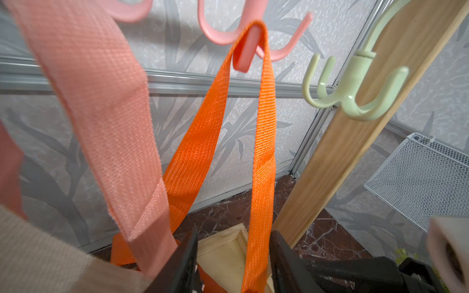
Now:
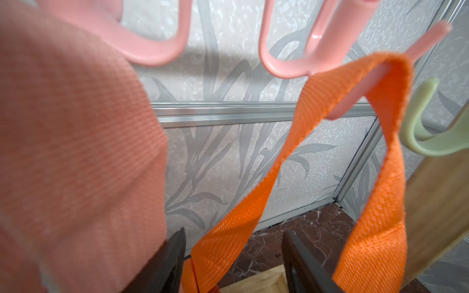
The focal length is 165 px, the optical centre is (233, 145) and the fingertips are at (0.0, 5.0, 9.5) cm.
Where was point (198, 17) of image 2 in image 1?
out of view
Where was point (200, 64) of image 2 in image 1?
[161, 31]
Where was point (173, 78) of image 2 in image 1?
[132, 43]
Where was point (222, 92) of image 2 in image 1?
[184, 63]
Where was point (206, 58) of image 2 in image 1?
[167, 26]
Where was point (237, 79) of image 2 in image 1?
[200, 52]
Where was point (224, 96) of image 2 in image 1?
[187, 68]
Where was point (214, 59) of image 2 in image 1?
[175, 28]
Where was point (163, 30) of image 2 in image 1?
out of view
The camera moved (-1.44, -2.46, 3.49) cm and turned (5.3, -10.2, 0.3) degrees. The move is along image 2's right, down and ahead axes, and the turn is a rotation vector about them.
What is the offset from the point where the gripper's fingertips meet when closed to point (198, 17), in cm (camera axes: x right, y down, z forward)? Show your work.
Match in image 1: out of view, so can't triangulate
Depth ≈ 23.4 cm
Right of the camera ≈ -5.0 cm
Down from the camera ≈ -17.1 cm
Offset = (right, down, depth) − fingertips = (-5.0, -17.1, 23.4) − (0.0, 5.0, 9.5) = (-5.0, -22.1, 13.9) cm
Between the fingers? no
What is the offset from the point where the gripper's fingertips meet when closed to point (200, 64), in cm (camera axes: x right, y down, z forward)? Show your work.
Match in image 1: (161, 31)
Lens distortion: small
Corrected for the turn = (161, 31) rotated by (-5.3, 10.2, -0.3) degrees = (196, 58)
Disparity in y = 58 − 64 = -6 px, too small to triangulate
Depth ≈ 26.5 cm
Right of the camera ≈ -5.3 cm
Down from the camera ≈ -12.3 cm
Offset = (right, down, depth) − fingertips = (-5.3, -12.3, 26.5) − (0.0, 5.0, 9.5) = (-5.3, -17.3, 17.0) cm
Between the fingers? no
